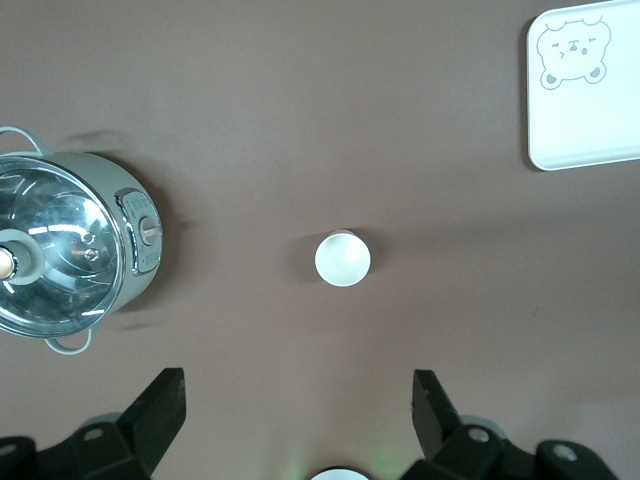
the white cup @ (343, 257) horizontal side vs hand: Right
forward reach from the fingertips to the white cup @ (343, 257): 0.39 m
